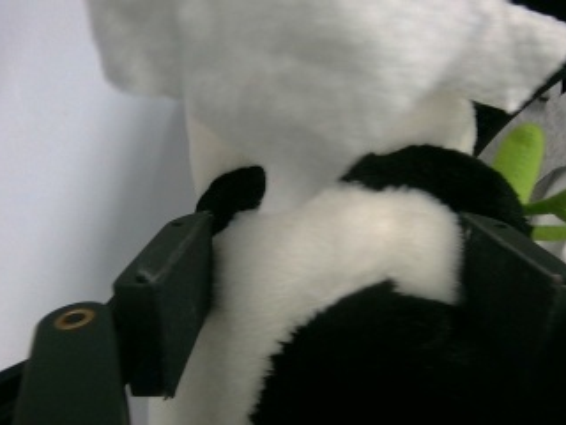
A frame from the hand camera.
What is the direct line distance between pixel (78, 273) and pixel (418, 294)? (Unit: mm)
178 mm

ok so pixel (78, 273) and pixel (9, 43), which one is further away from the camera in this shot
pixel (9, 43)

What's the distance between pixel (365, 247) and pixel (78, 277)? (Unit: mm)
168 mm

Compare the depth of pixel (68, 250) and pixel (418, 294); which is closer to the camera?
pixel (418, 294)

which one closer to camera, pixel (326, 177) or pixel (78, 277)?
pixel (326, 177)

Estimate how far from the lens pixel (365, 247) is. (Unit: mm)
87 mm

